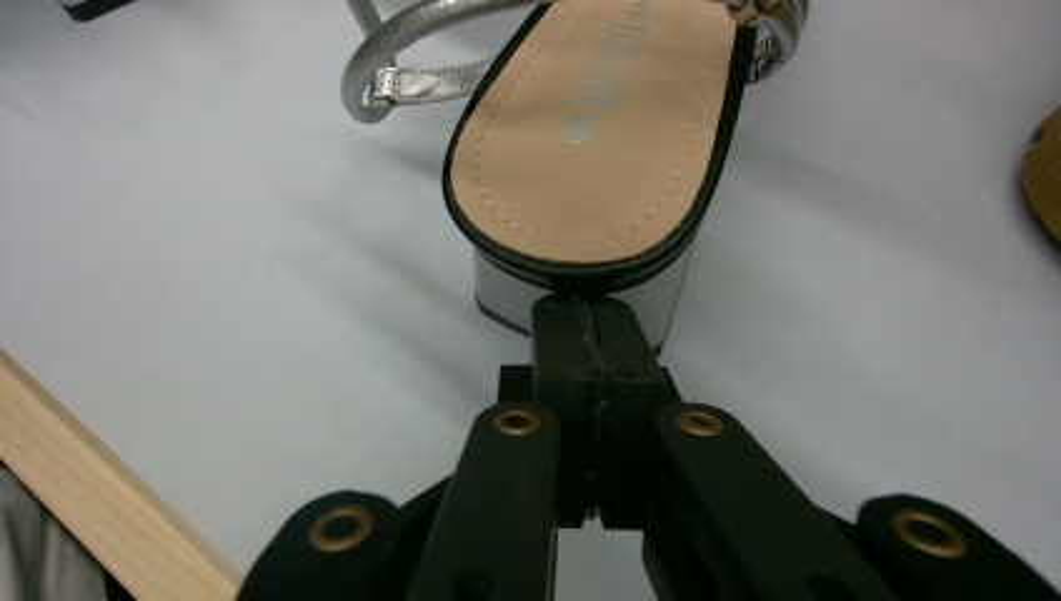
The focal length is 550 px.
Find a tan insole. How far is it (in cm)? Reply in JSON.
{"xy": [616, 128], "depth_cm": 11.4}
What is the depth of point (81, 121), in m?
0.19
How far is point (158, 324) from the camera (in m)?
0.15
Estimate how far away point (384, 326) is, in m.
0.15
